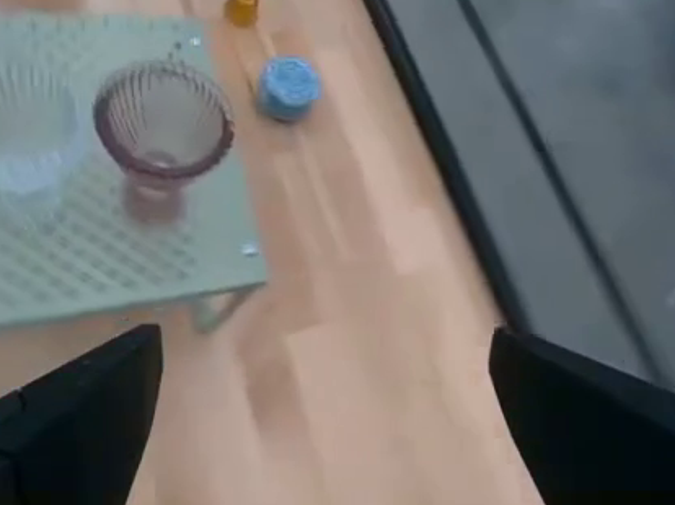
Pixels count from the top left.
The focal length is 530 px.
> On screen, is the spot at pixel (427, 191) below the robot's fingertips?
No.
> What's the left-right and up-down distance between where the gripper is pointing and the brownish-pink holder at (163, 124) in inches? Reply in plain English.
Go 2.8 inches to the left and 1.1 inches up.
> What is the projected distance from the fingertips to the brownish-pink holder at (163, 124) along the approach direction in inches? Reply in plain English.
It's 7.2 inches.
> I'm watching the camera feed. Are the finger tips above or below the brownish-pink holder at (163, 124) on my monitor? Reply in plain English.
The finger tips appear below the brownish-pink holder at (163, 124) in the camera image.
